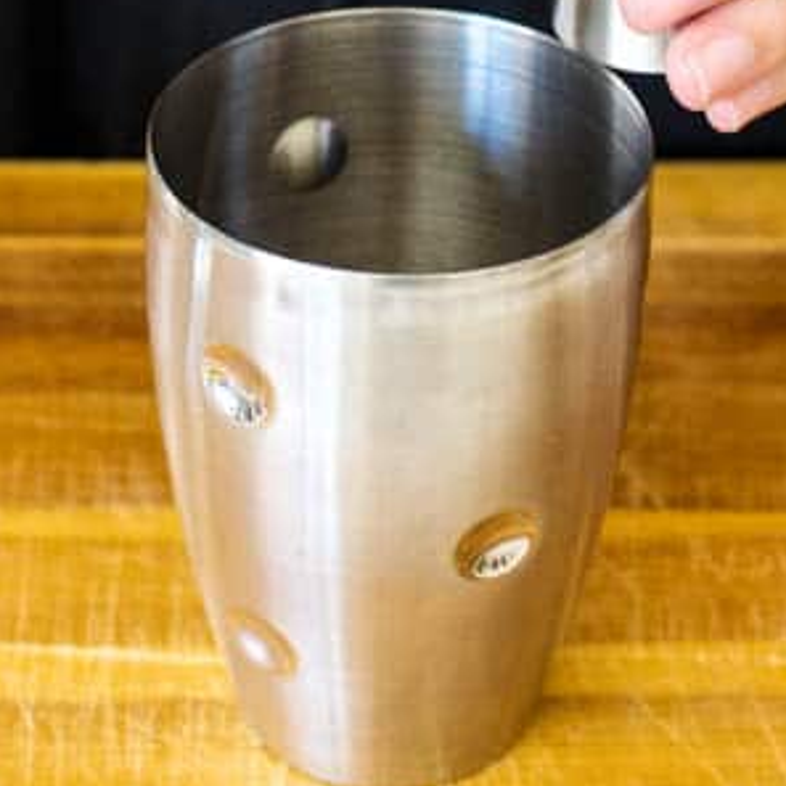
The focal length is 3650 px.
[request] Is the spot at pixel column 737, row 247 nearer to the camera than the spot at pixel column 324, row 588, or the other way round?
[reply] spot at pixel column 324, row 588
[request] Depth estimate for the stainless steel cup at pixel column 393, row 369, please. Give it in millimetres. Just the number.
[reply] 606
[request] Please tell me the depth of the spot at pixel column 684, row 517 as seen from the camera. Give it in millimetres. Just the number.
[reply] 721
